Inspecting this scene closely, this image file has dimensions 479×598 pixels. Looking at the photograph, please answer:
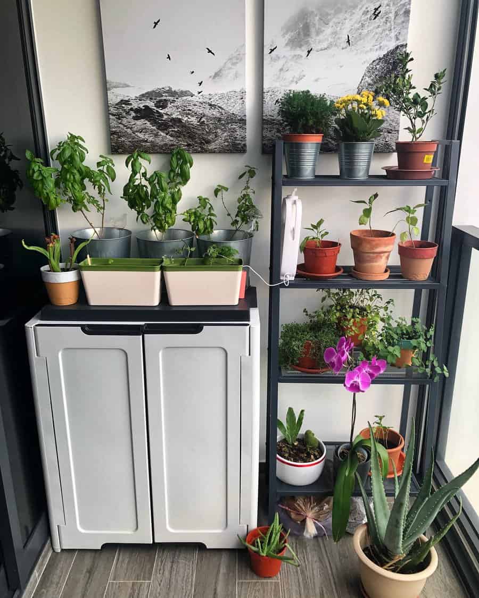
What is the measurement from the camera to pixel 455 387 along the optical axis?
2.29 meters

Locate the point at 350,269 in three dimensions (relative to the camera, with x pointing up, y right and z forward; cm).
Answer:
(12, 45, 215)

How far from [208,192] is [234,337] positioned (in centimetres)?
67

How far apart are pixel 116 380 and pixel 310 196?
1063 mm

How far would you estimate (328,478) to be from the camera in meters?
2.25

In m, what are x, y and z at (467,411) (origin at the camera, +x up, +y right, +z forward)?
(-0.48, 0.97, 2.23)

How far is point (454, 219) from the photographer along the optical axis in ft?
7.24

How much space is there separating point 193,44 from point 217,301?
3.20 feet

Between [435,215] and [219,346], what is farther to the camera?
[435,215]

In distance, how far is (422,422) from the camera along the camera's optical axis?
2.45 m

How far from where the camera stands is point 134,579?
1978mm

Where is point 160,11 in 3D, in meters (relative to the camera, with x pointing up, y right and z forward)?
(1.07, -0.29, 1.95)

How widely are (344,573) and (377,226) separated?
1.39m

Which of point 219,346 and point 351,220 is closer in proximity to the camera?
point 219,346

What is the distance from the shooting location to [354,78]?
2008 mm

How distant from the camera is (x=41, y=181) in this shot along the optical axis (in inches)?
73.9

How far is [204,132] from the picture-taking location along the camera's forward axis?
208 centimetres

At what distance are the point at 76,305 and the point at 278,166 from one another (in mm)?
874

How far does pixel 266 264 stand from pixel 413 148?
74cm

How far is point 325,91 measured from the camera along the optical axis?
2.02 meters
